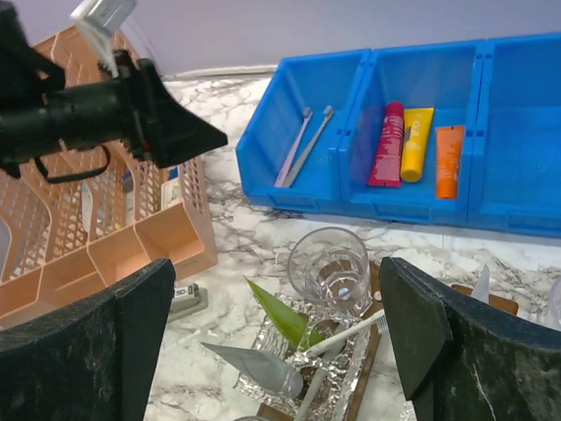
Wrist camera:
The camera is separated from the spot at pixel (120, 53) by 36.9 centimeters.
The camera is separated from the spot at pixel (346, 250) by 42.1 centimeters.
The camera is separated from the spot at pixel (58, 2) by 78.5 centimeters.
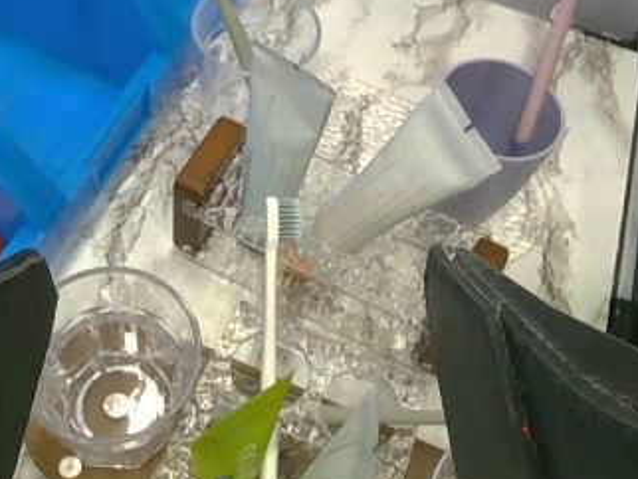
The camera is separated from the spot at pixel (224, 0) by 49.4 centimeters.
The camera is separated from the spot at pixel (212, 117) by 53.4 centimeters.
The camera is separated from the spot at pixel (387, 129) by 58.2 centimeters.
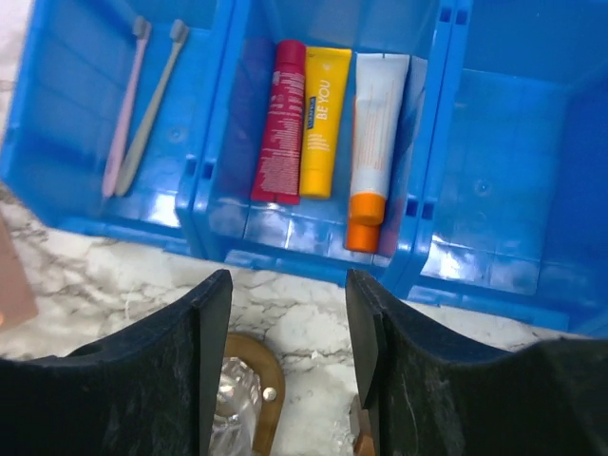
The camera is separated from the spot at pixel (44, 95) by 28.6 centimeters.
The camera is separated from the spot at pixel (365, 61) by 35.3 centimeters.
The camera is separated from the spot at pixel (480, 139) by 35.1 centimeters.
